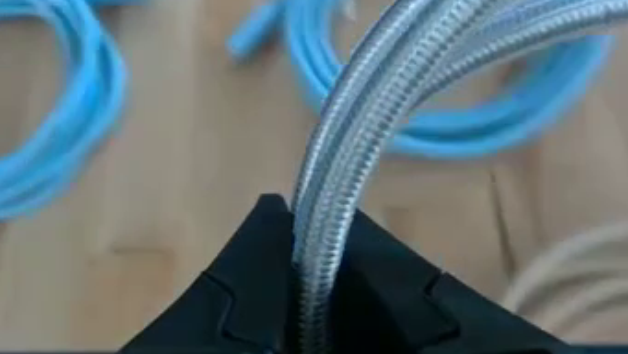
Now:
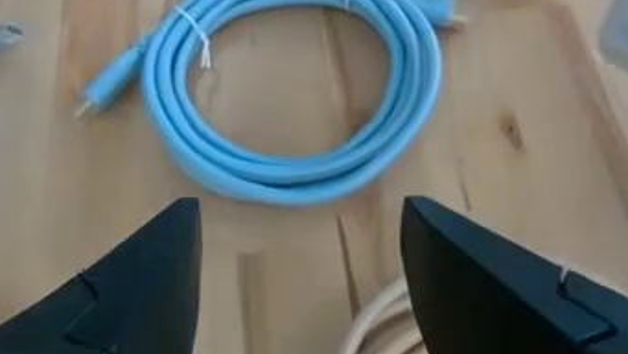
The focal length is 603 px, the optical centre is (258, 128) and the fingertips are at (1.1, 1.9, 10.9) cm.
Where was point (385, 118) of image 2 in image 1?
[544, 75]
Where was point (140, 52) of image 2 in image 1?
[281, 6]
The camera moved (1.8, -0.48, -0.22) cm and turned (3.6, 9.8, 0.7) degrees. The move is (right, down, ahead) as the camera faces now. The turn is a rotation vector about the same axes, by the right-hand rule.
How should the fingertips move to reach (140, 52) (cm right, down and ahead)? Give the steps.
In image 1: (281, 6)
Lens distortion: small
Corrected for the turn = (281, 6) rotated by (-3.6, -9.8, -0.7) degrees = (176, 45)
Disparity in x = 176 - 140 = 36 px
Pixels from centre = 176 - 258 = -82 px
Depth = (focal length · move right - pixels from centre · move ahead) / disparity = (603 · 1.8 - (-82) · (-0.22)) / 36 = (1085.4 - 18.04) / 36 = 1067.36 / 36 = 29.6 cm
Right of the camera = (x - centre x) · depth / focal length = (140 - 258) · 29.6 / 603 = -5.8 cm
Down from the camera = (y - centre y) · depth / focal length = (52 - 128) · 29.6 / 603 = -3.7 cm
Offset = (right, down, depth) - fingertips = (-5.8, -3.7, 29.6) - (1.1, 1.9, 10.9) = (-6.9, -5.6, 18.7) cm
Between the fingers? no
